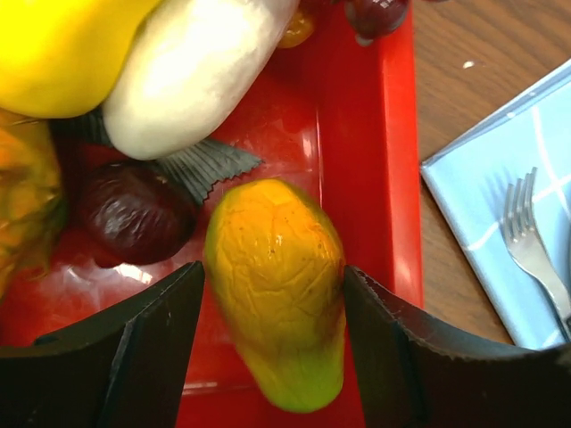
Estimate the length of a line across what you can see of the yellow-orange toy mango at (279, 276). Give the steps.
True size ≈ 10.4 cm
Edges: (247, 183), (325, 406)
Size in pixels = √((325 - 247)² + (406 - 183)²) = 236 px
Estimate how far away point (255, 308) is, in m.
0.14
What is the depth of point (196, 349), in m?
0.19
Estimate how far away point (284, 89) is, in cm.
19.2
